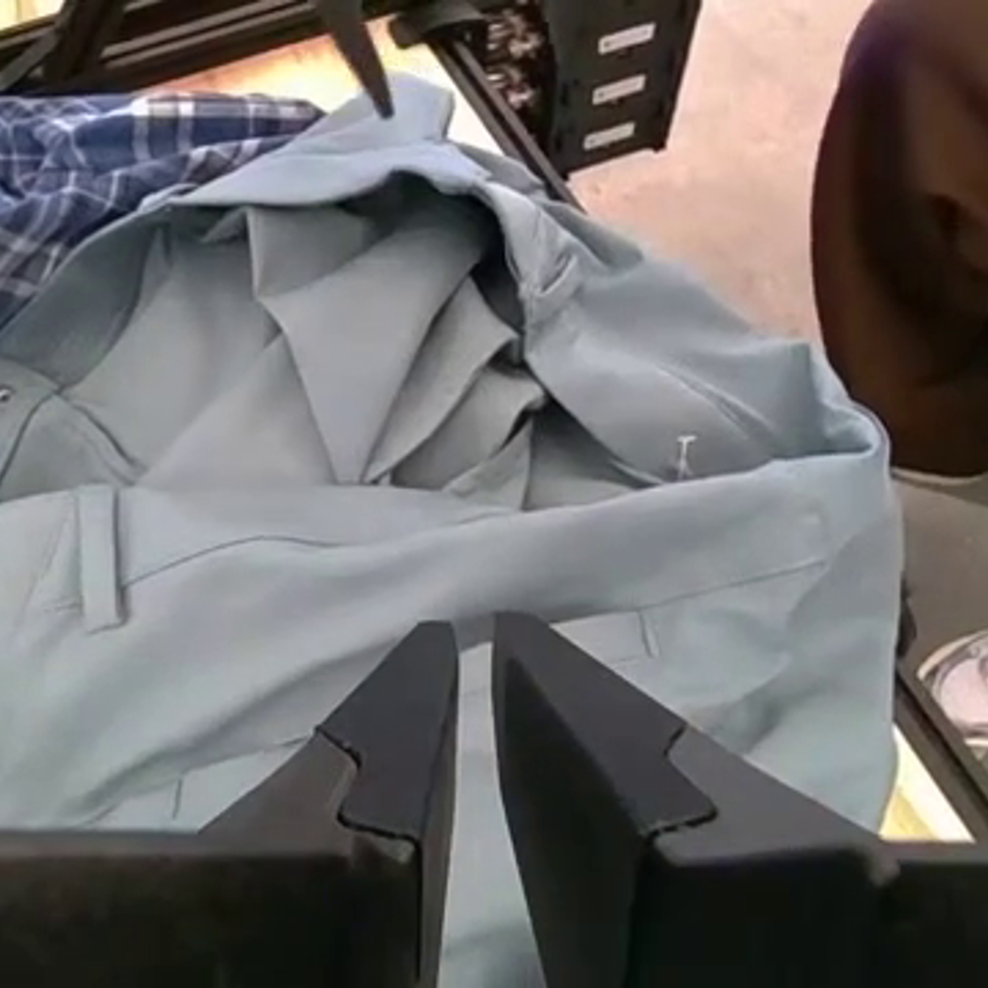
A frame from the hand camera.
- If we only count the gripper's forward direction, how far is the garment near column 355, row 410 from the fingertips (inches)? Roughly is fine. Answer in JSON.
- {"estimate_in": 8}
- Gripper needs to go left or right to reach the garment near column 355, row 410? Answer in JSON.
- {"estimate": "left"}
